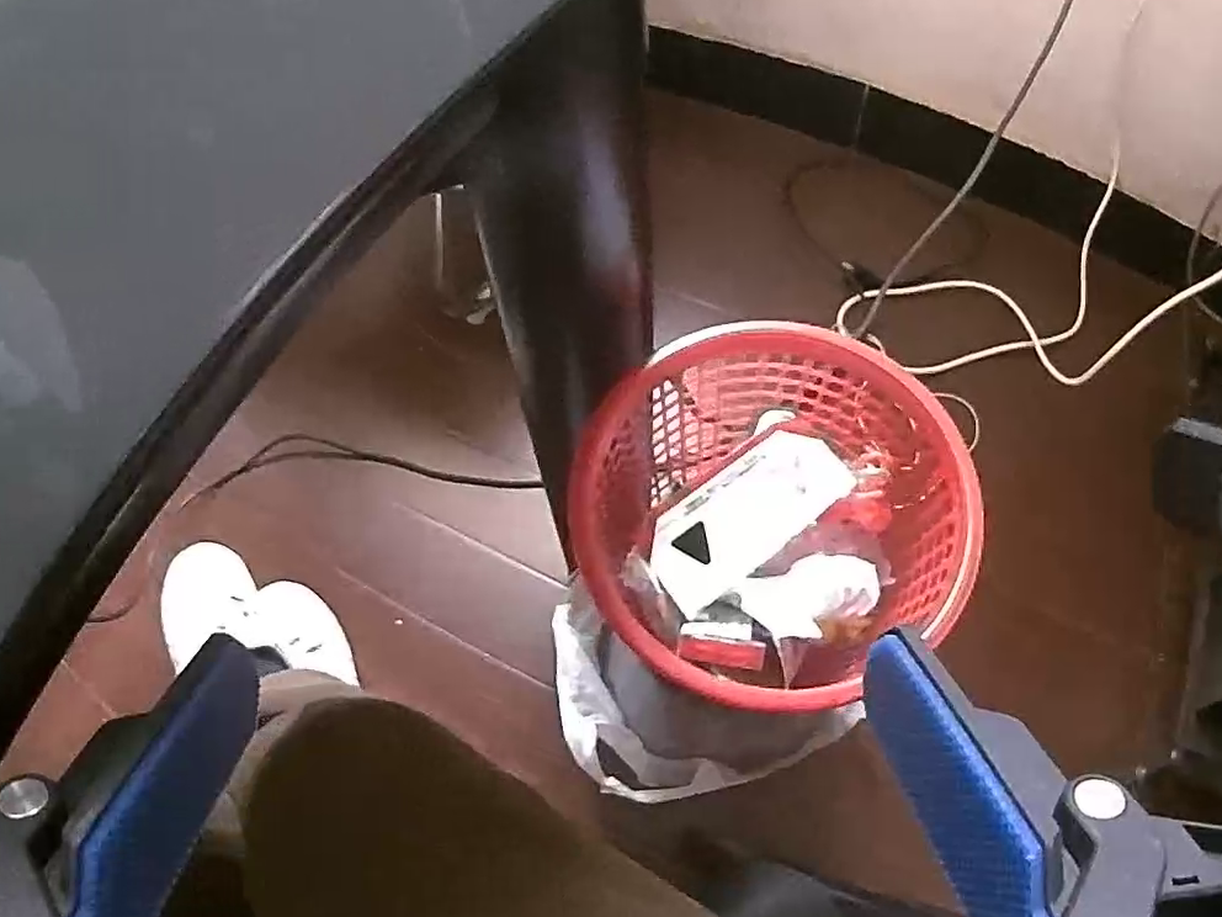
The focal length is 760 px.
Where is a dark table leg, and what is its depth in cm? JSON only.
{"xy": [579, 252], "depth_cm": 34.7}
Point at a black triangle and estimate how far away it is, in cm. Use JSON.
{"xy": [692, 542], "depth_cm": 40.6}
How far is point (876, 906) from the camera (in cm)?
23.4
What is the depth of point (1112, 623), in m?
0.679
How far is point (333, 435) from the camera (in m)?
0.890
